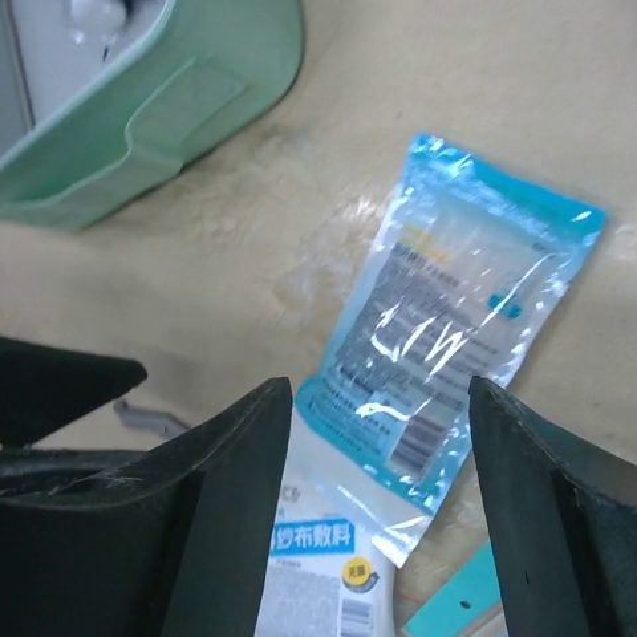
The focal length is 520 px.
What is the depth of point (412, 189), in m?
0.243
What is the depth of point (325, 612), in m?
0.250
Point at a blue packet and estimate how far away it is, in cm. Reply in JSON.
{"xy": [475, 252], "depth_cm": 22.9}
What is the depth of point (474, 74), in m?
0.228
